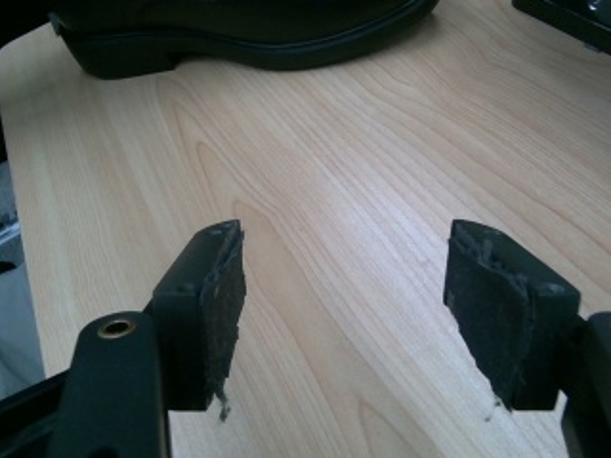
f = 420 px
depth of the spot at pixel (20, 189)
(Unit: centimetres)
28.8 cm.
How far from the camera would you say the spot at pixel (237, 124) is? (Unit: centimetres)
27.3 cm.
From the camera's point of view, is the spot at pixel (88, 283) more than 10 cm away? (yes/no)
Yes.
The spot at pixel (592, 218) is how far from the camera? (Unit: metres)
0.189 m.
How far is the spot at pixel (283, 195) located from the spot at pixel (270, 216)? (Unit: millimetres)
15 mm.
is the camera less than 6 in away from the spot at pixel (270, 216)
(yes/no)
No.
